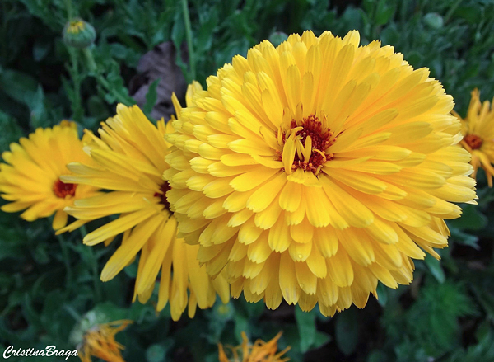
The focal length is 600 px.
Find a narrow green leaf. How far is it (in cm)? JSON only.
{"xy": [305, 328], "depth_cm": 18.9}
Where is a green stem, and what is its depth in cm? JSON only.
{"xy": [93, 266], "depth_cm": 18.3}
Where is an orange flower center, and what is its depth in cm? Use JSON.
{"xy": [317, 143], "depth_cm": 14.4}
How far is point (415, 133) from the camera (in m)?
0.13
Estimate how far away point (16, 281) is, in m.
0.20
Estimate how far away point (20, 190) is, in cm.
17.9
